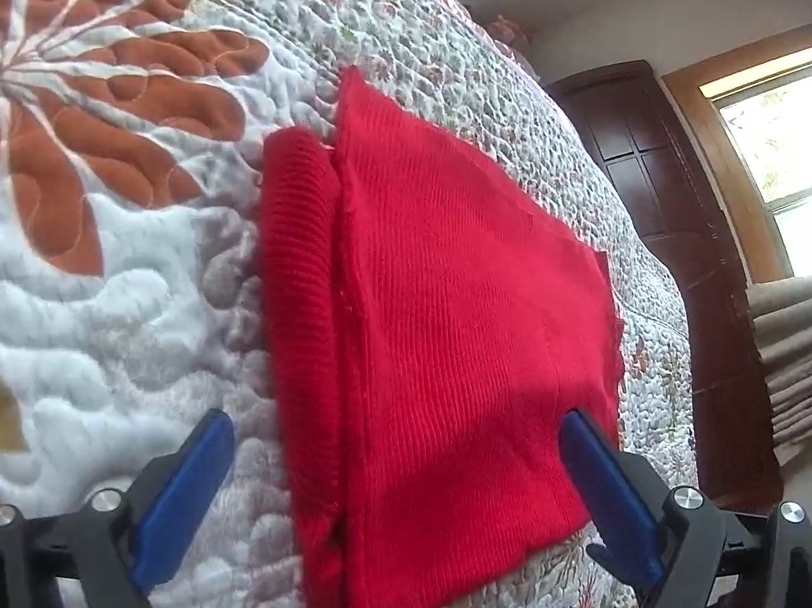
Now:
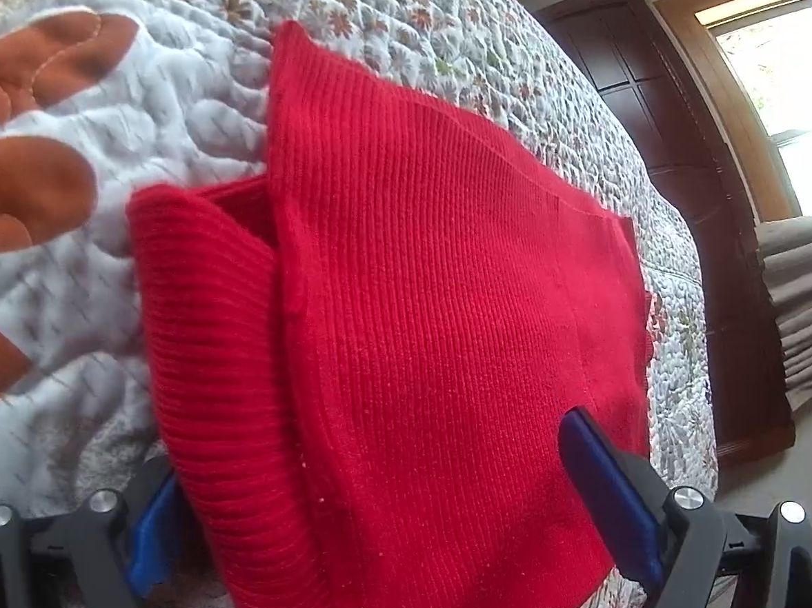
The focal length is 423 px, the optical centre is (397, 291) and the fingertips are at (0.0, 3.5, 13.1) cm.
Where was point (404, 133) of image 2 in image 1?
[418, 146]
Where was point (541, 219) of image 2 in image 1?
[516, 226]
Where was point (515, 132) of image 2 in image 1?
[501, 164]
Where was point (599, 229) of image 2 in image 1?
[571, 251]
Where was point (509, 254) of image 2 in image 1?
[487, 240]
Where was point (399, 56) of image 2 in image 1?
[419, 99]
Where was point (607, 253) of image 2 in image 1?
[578, 271]
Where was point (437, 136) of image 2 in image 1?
[441, 153]
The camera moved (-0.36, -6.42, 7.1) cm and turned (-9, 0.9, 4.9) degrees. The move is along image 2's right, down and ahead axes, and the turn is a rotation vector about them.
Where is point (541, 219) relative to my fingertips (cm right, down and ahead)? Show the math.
Match in image 1: (516, 226)
Lens distortion: small
Corrected for the turn = (516, 226) rotated by (9, -0.9, -4.9) degrees = (504, 146)
Parallax in y = 146 − 219 = -73 px
Pixels from centre = 146 − 291 = -145 px
Depth = (focal length × move down − pixels from centre × move ahead) / parallax = (423 × (-6.42) − (-145) × 7.1) / (-73) = (-2715.66 − (-1029.5)) / (-73) = -1686.16 / (-73) = 23.1 cm
Right of the camera ≈ 8.3 cm
Down from the camera ≈ -4.1 cm
From the fingertips = (right, down, depth) − fingertips = (8.3, -4.1, 23.1) − (0.0, 3.5, 13.1) = (8.3, -7.6, 10.0) cm
Would closing now pinch that exact spot? no
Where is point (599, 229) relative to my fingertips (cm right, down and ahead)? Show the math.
Match in image 1: (571, 251)
Lens distortion: large, but it mostly cancels out here
Corrected for the turn = (571, 251) rotated by (9, -0.9, -4.9) degrees = (561, 168)
Parallax in y = 168 − 229 = -61 px
Pixels from centre = 168 − 291 = -123 px
Depth = (focal length × move down − pixels from centre × move ahead) / parallax = (423 × (-6.42) − (-123) × 7.1) / (-61) = (-2715.66 − (-873.3)) / (-61) = -1842.36 / (-61) = 30.2 cm
Right of the camera ≈ 15.7 cm
Down from the camera ≈ -4.9 cm
From the fingertips = (right, down, depth) − fingertips = (15.7, -4.9, 30.2) − (0.0, 3.5, 13.1) = (15.7, -8.4, 17.1) cm
Would closing now pinch that exact spot? no
